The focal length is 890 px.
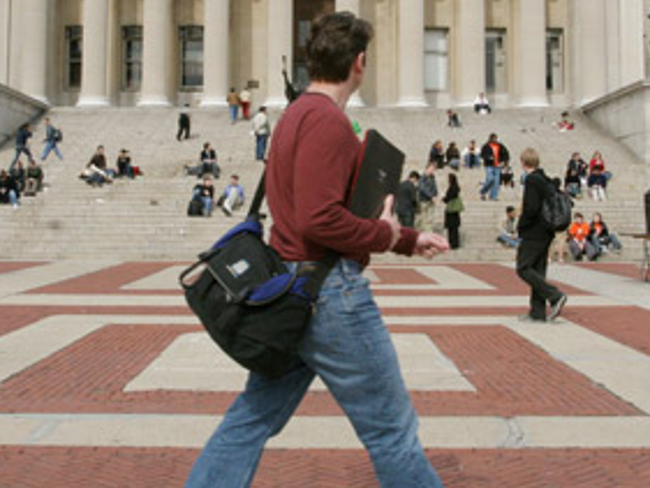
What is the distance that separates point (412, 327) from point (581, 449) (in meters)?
4.55

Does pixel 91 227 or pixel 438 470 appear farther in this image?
pixel 91 227

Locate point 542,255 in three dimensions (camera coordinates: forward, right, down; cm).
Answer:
(966, 235, 13)

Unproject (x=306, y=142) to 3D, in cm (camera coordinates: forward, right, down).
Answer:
(288, -6, -33)

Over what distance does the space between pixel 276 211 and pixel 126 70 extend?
44.7 meters

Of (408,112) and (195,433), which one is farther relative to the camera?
(408,112)

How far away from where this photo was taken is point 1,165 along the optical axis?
96.5 ft

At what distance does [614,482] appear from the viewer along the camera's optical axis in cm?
414

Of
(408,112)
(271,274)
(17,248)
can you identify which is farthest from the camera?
(408,112)

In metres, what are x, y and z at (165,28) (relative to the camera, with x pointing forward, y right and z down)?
(41.31, -7.45, -10.02)

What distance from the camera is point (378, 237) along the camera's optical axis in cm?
289

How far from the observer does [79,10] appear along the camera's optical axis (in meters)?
45.7

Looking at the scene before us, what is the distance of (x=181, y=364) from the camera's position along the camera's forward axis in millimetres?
6998

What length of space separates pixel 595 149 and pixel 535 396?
29.2 m

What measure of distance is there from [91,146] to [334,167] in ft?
105

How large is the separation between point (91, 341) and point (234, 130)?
1124 inches

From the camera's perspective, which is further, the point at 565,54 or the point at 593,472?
the point at 565,54

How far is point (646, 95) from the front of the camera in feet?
105

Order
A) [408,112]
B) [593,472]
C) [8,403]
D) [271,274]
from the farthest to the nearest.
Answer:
[408,112], [8,403], [593,472], [271,274]

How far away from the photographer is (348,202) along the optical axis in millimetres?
2950

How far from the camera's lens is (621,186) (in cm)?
2675

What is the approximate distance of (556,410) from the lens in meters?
5.58

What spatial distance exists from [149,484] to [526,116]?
37.6 metres
